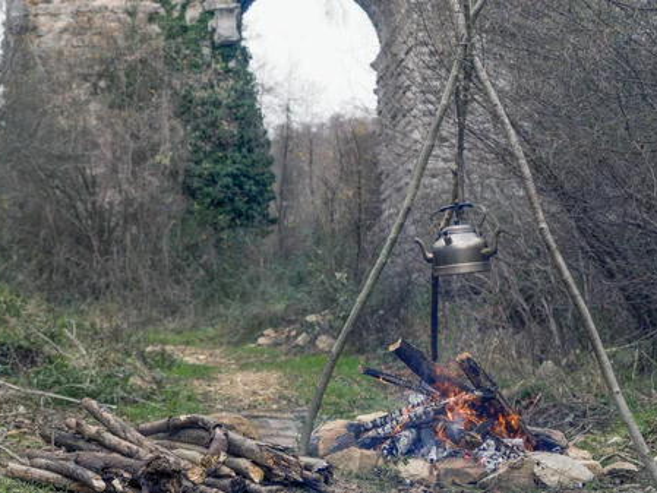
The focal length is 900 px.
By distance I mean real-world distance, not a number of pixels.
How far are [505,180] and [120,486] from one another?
5233 mm

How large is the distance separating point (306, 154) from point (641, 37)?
13.7m

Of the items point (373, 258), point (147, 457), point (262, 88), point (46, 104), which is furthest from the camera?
point (262, 88)

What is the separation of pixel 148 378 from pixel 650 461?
16.7ft

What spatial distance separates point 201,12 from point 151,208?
4546 mm

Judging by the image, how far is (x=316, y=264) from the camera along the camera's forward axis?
13195mm

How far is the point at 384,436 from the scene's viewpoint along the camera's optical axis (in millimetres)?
5906

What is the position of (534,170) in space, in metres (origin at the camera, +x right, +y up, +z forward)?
(1.79, 0.66, 7.84)

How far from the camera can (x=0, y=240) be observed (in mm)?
14502

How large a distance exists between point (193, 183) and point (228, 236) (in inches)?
45.8

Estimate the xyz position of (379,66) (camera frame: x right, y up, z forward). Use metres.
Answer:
(0.59, 2.07, 10.32)

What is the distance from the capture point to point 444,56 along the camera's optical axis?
301 inches

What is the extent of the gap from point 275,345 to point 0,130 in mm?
5433

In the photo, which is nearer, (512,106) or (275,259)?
(512,106)

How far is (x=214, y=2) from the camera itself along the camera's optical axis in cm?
1736

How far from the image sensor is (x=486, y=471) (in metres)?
5.48

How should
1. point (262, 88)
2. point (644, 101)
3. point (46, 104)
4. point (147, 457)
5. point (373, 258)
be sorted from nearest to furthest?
1. point (147, 457)
2. point (644, 101)
3. point (373, 258)
4. point (46, 104)
5. point (262, 88)

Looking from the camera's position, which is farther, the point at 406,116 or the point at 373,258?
the point at 373,258

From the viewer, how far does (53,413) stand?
6.65 m

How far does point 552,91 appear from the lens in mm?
7487

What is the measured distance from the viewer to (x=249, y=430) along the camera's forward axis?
6086 millimetres

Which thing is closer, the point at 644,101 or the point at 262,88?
the point at 644,101

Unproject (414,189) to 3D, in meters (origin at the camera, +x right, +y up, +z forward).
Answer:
(0.55, 0.36, 5.70)
